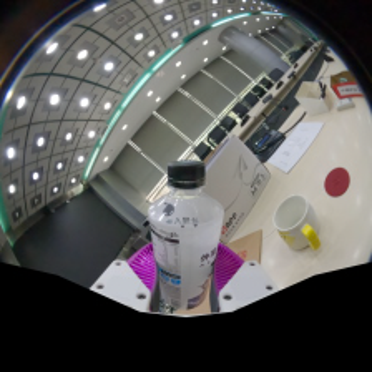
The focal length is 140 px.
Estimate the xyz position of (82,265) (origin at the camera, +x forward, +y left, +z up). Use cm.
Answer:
(225.2, 241.8, -184.1)

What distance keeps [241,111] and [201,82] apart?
201.1 cm

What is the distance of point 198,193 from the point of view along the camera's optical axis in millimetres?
94

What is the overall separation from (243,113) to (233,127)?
632 mm

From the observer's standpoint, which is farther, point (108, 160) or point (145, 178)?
point (145, 178)

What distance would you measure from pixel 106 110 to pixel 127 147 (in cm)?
262.7

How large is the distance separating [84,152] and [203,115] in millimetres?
4139

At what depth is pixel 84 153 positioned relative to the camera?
110.57 inches

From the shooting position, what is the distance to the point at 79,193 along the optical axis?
139.70 inches

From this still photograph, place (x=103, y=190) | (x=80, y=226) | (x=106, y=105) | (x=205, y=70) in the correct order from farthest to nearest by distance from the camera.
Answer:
(x=205, y=70) > (x=103, y=190) > (x=80, y=226) > (x=106, y=105)

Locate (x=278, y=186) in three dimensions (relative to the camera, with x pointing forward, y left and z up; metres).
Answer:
(0.417, -0.305, -0.005)

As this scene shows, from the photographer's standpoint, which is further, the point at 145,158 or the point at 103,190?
the point at 145,158

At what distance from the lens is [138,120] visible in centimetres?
427.7

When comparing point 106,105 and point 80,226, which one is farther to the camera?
point 80,226

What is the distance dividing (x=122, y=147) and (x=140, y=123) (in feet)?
3.507

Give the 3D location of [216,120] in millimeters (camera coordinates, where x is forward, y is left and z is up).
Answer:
(4914, -1100, 2394)

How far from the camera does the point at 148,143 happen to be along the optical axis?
5047 mm

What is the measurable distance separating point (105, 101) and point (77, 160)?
1.529 metres

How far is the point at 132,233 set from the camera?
402.9cm

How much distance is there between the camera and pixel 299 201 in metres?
0.220

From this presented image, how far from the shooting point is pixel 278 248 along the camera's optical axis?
0.862ft

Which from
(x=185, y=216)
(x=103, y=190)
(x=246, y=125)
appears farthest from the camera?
(x=103, y=190)

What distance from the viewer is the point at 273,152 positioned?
58.8 cm
